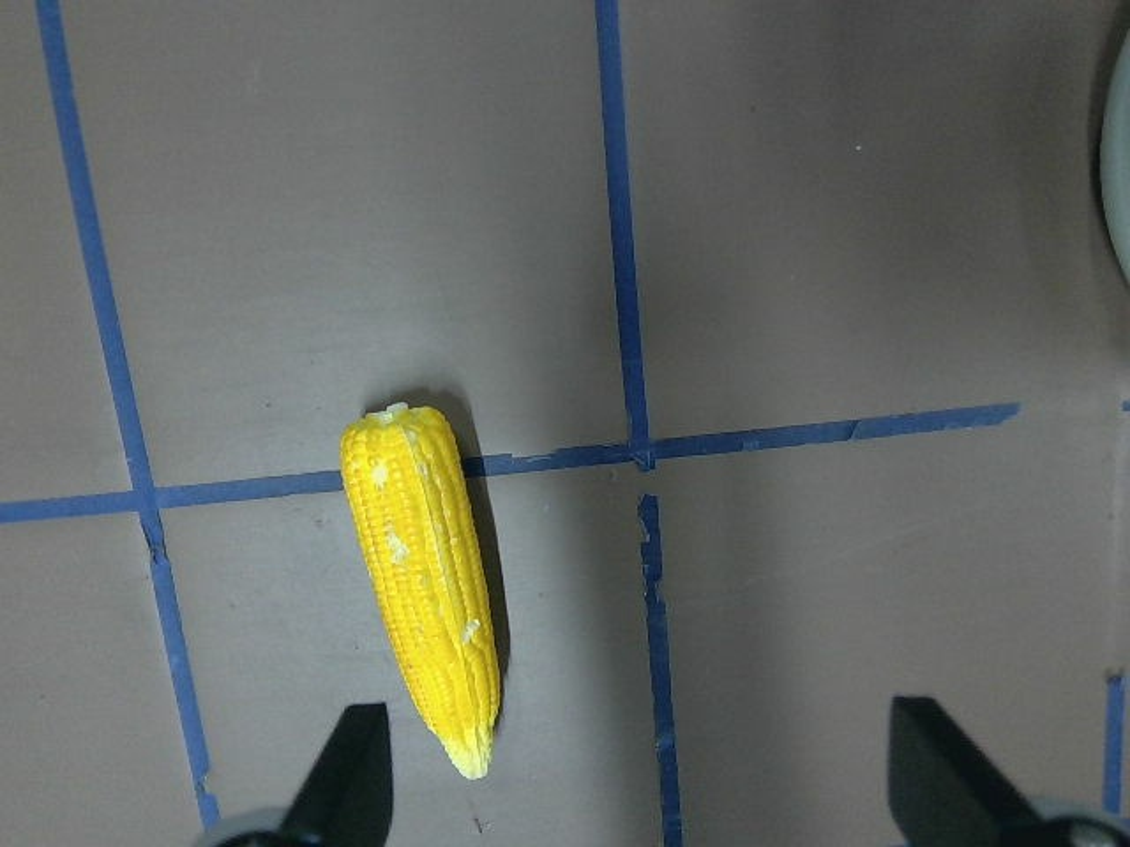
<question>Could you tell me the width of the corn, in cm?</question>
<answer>The width of the corn is 4.7cm.</answer>
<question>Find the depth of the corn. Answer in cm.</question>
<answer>The corn is at a depth of 34.2cm.</answer>
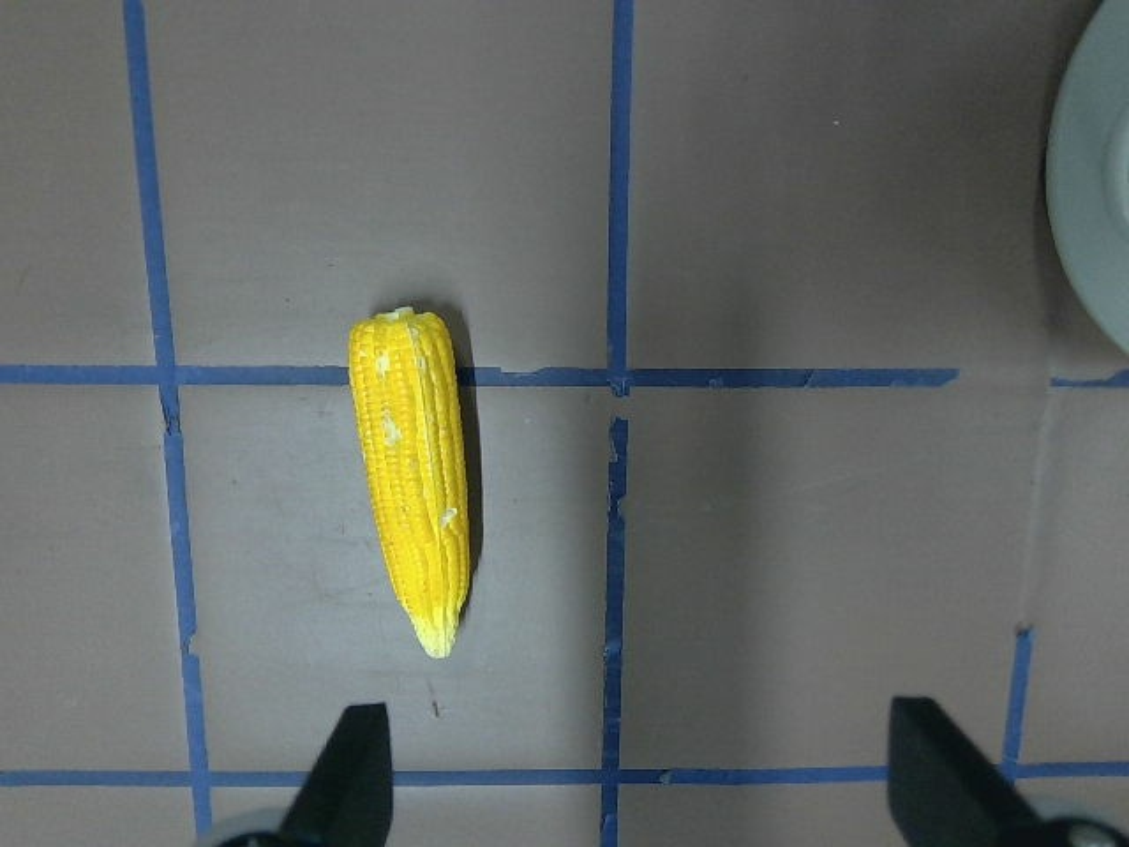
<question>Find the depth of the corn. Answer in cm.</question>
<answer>The corn is at a depth of 38.3cm.</answer>
